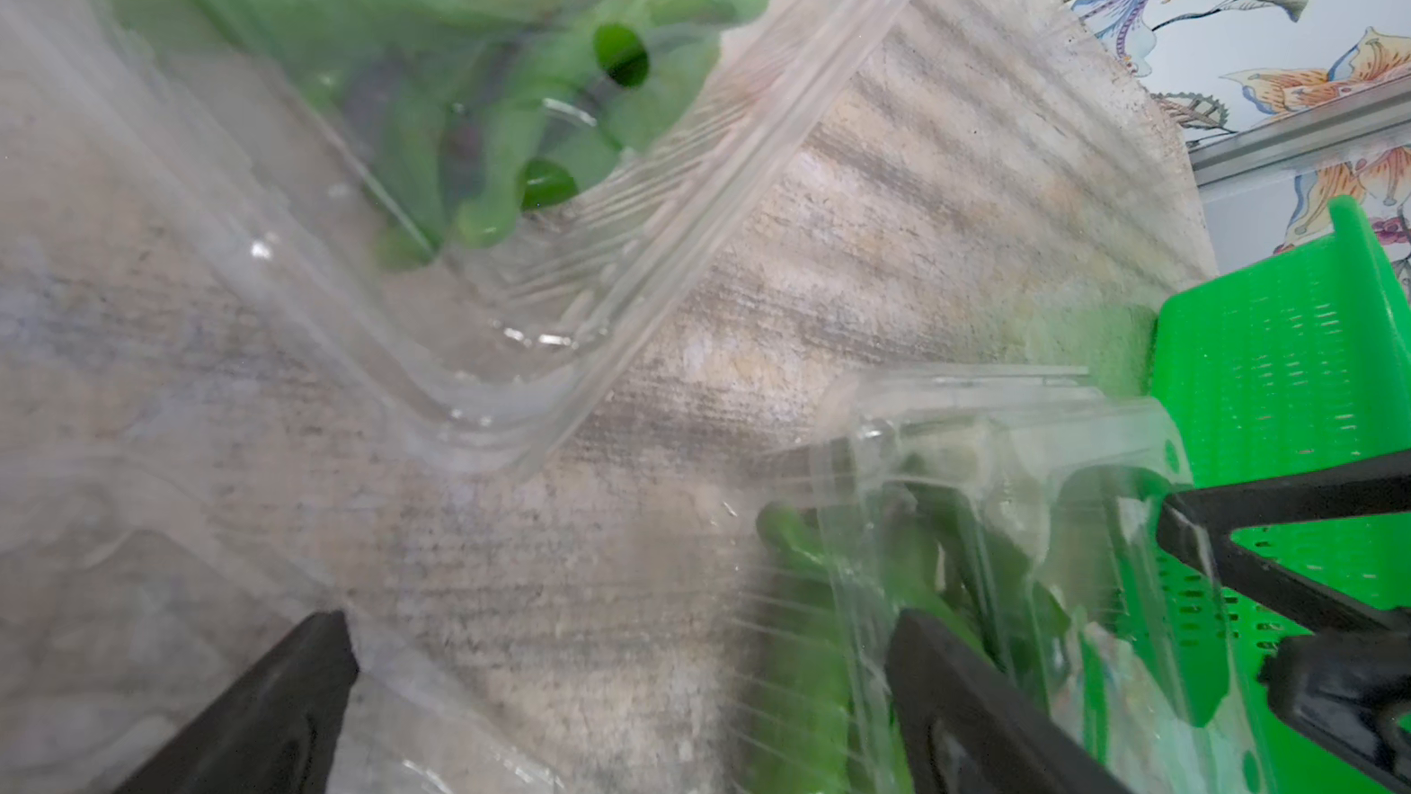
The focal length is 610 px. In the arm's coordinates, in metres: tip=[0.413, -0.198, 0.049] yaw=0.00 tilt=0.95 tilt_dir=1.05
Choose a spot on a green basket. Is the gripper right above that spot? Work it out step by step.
Green basket: at (1292, 363)
Where the gripper would land: (517, 618)
Offset right in the picture ≈ 0.363 m
Offset up in the picture ≈ 0.081 m
Picture right, in the arm's axes = (cos(yaw), sin(yaw)) = (cos(0.00), sin(0.00)) = (1.000, 0.000)
Picture up, in the arm's axes = (-sin(yaw), cos(yaw)) = (0.000, 1.000)
Move = offset right · picture right + offset up · picture up = 0.363 · (1.000, 0.000) + 0.081 · (0.000, 1.000) = (0.363, 0.081) m
New position = tip + move = (0.413, -0.198) + (0.363, 0.081) = (0.776, -0.117) m
Length of the move = √(0.363² + 0.081²) = 0.372 m
Lined up (within 0.02 m)? 0.372 ≥ 0.02, so no
